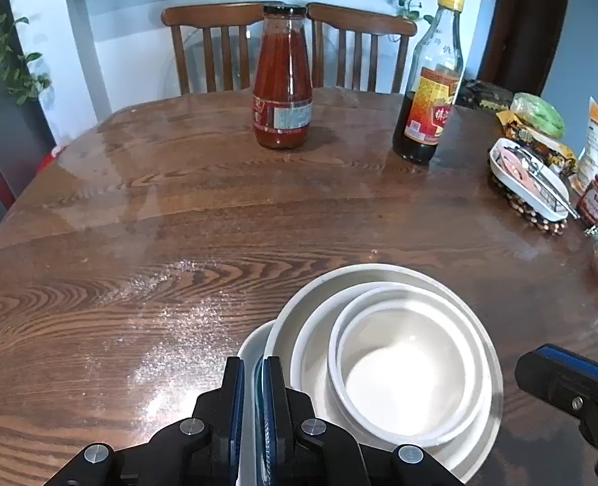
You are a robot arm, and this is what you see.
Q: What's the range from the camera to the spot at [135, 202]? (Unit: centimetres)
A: Looks like 30.5cm.
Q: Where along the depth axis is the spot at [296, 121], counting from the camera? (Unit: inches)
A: I'd say 13.9in.
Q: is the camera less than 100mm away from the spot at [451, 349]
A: No
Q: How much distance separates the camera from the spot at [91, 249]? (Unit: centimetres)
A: Its depth is about 25.8cm.
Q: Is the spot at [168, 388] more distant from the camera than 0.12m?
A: Yes
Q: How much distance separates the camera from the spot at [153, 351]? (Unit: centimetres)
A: Roughly 20.2cm from the viewpoint.
